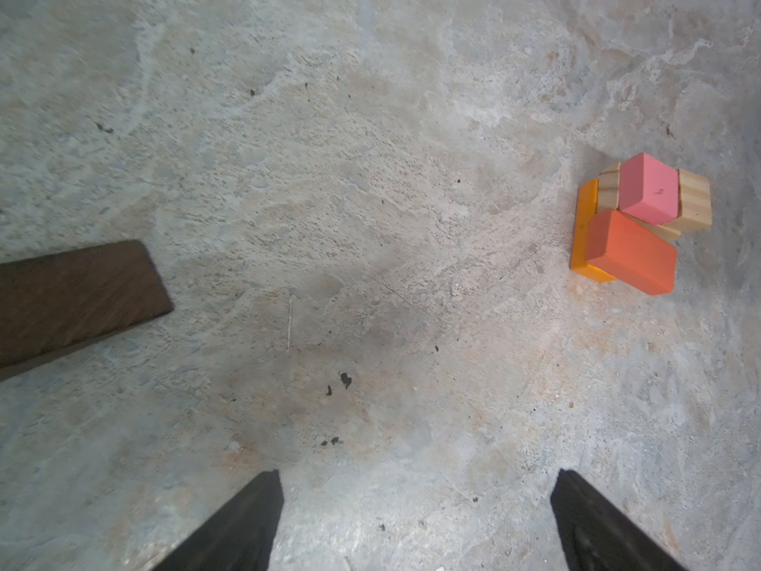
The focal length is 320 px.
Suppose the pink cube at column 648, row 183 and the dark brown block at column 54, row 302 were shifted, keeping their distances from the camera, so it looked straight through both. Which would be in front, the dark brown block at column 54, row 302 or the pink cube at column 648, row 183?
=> The dark brown block
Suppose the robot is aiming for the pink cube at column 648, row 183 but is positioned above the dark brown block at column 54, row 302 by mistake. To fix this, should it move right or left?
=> Right
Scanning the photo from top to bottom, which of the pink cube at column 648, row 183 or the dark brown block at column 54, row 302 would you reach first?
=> The pink cube
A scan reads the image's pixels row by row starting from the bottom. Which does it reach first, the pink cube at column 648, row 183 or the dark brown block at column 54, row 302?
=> The dark brown block
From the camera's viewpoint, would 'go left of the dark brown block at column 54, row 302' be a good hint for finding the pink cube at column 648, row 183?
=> No
